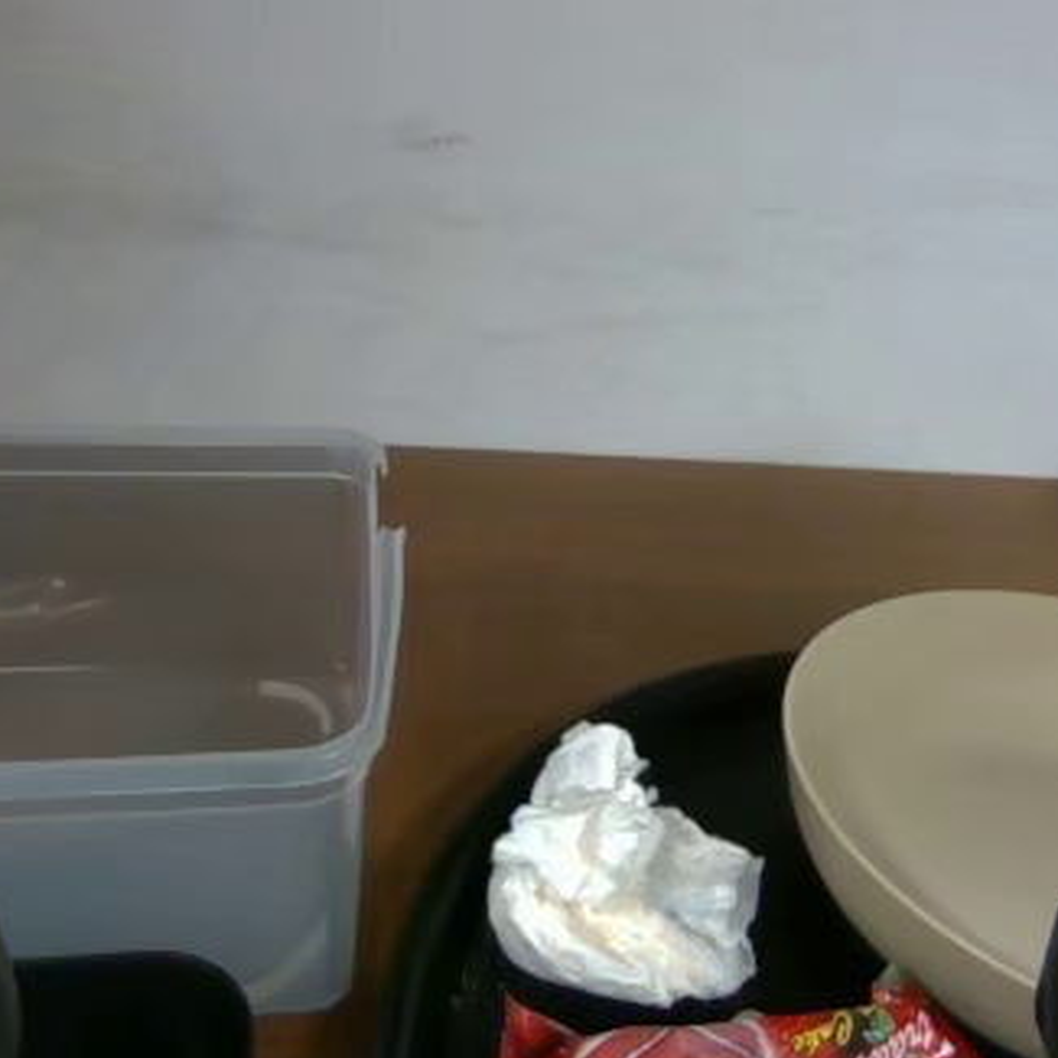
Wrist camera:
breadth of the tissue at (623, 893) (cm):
7.6
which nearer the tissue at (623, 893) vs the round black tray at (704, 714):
tissue
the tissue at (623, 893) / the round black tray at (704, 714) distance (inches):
4.9
